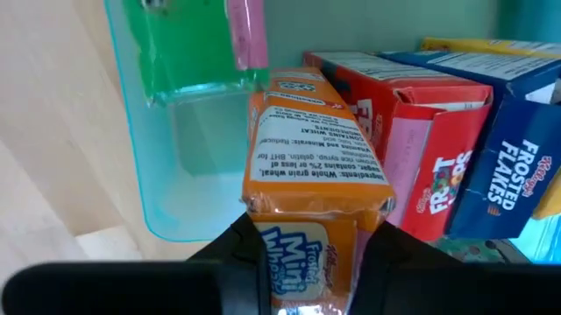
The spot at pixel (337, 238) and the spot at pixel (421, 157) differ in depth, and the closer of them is the spot at pixel (337, 238).
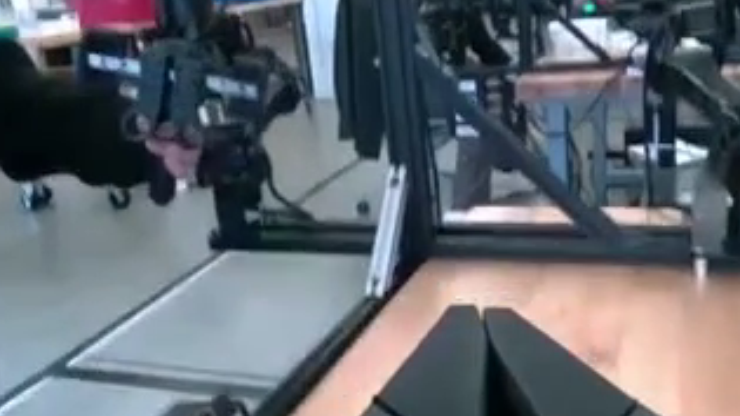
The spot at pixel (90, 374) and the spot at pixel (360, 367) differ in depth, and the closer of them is the spot at pixel (360, 367).
